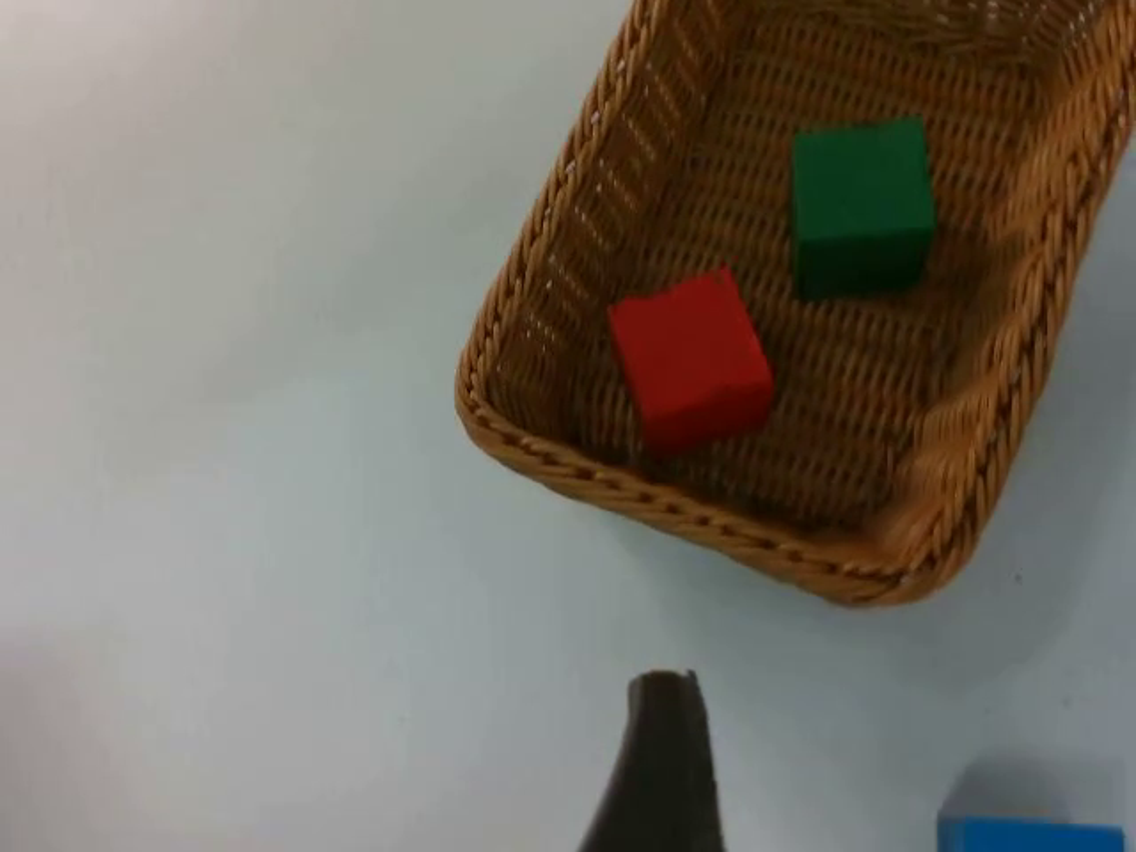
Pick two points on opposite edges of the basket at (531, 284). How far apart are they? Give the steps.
Physical span ~ 19.6 cm
Opposite edges: (568, 137), (1059, 331)
Span in pixels = sqrt((1059 - 568)**2 + (331 - 137)**2) = 528 px
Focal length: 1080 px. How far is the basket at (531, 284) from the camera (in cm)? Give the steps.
Distance = focal length * physical span / span in pixels = 1080 * 19.6 / 528 = 40.1 cm
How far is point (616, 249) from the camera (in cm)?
46.0
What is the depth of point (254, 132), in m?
0.53
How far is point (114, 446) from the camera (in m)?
0.49
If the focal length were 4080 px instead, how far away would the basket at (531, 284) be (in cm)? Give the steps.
Distance = focal length * physical span / span in pixels = 4080 * 19.6 / 528 = 151.5 cm
